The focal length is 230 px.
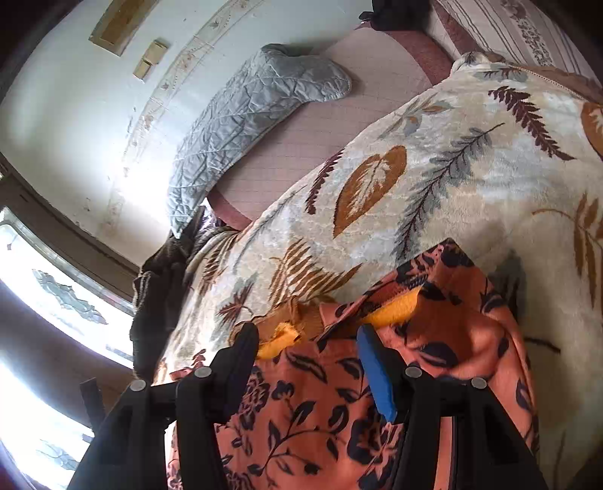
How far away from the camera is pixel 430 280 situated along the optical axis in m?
0.131

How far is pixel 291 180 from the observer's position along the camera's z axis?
0.560 m

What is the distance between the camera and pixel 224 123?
42.7cm

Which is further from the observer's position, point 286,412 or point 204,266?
point 204,266

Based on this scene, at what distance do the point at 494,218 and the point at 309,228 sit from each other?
0.891 feet

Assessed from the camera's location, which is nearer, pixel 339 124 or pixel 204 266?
pixel 339 124

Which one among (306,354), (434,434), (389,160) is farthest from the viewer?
(389,160)

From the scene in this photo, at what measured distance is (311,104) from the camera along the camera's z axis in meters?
0.426

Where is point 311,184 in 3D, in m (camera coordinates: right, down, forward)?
(0.012, -0.165, 0.452)

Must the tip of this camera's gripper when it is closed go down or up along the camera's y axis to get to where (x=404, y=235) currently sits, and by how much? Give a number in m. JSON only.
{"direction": "up", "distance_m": 0.069}

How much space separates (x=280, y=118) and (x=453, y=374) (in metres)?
0.534

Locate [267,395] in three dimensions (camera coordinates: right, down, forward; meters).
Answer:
(-0.035, 0.120, 0.187)

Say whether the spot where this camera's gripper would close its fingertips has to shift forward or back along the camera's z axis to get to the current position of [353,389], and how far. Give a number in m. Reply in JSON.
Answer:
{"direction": "forward", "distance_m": 0.023}

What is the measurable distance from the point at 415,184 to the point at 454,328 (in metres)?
0.201

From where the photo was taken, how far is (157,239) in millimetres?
1114

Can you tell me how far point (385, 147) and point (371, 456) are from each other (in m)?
0.401

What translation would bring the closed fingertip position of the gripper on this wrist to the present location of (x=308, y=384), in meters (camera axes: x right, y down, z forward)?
(0.001, 0.056, 0.035)

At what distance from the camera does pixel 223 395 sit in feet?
0.227

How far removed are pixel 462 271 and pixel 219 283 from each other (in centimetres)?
52.3

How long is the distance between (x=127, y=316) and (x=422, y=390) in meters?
1.410

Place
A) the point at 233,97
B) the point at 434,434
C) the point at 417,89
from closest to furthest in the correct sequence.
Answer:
the point at 434,434 < the point at 417,89 < the point at 233,97

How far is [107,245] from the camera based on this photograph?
1.009 metres

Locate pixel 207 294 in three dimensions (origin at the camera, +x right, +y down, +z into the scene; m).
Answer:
(-0.253, 0.076, 0.554)

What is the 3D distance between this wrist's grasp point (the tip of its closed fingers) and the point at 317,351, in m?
0.059

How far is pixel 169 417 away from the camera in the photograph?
0.062 meters

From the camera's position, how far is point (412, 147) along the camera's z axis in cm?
27.9
